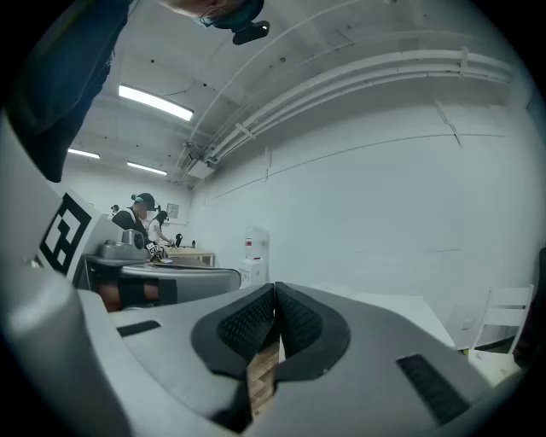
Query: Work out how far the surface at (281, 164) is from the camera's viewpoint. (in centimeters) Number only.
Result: 183.9
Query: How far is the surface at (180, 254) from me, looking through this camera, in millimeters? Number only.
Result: 2285
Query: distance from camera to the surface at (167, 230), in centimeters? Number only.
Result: 421.8
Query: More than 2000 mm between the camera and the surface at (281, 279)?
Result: No.
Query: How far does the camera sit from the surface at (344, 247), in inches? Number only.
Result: 45.6
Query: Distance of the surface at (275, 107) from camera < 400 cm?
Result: Yes.
